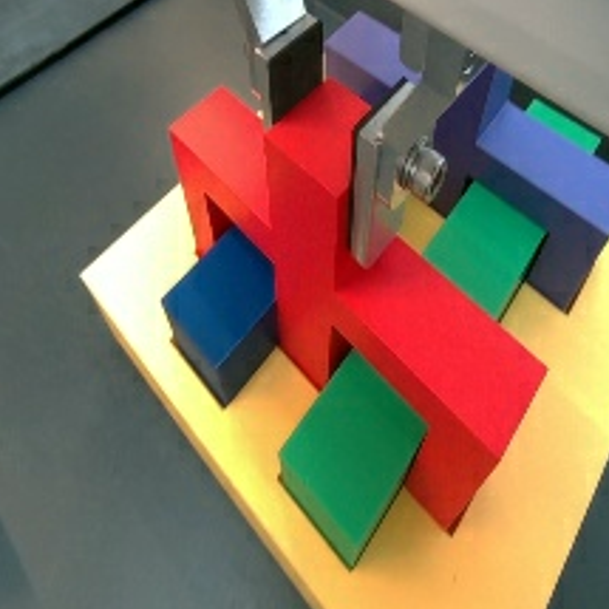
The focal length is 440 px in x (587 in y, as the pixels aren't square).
**Question:** Please report the distance between the lens and point 256,344. (Unit: cm) Number only.
**Answer:** 19.1

**Question:** Please report the distance between the lens and point 86,21. (Unit: cm) Number only.
**Answer:** 40.3

**Question:** I want to know how far point 511,369 is from the camera. (Unit: cm) Number only.
**Answer:** 14.2

**Question:** Given point 60,329 and point 202,593, return the one farther from the camera.
**Answer:** point 60,329

**Question:** Tell me which of point 573,327 and point 12,211 sits nearer to the lens.
**Answer:** point 573,327

**Question:** Tell me the distance between point 202,593 and point 511,369. (Unit: cm) Number only.
**Answer:** 16.4

